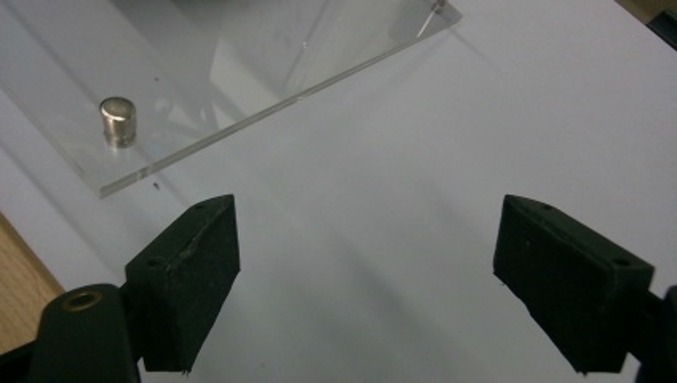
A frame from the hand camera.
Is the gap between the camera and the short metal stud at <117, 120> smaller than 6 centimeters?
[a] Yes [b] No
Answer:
[b]
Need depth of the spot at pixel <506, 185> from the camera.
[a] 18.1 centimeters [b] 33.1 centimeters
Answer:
[a]
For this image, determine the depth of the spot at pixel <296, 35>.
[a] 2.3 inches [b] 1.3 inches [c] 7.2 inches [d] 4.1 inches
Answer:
[c]
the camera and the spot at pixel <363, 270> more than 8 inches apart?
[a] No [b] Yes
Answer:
[a]
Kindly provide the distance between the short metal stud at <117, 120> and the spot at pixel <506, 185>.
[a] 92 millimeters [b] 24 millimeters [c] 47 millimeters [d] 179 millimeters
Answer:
[d]
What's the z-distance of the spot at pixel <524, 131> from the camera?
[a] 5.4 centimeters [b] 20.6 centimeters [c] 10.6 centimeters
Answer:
[b]
